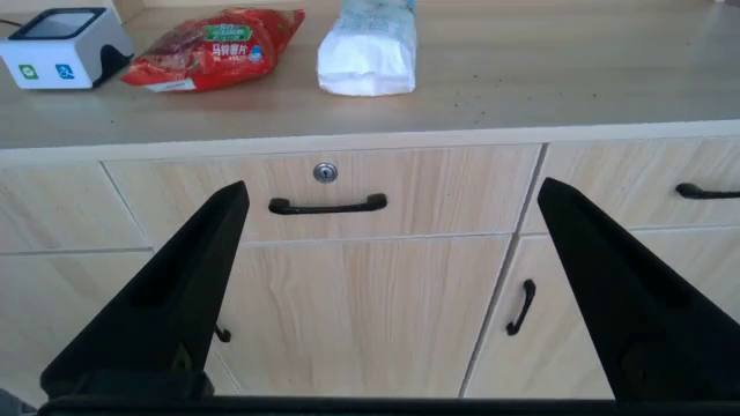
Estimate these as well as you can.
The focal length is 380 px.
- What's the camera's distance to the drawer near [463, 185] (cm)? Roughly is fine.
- approx. 39 centimetres
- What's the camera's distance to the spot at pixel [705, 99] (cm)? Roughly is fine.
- approx. 39 centimetres
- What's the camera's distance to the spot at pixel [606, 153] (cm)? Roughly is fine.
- approx. 37 centimetres
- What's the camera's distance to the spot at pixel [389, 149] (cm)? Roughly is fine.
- approx. 35 centimetres
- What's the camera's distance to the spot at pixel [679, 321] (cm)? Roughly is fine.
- approx. 7 centimetres
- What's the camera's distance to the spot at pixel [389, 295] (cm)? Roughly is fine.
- approx. 53 centimetres
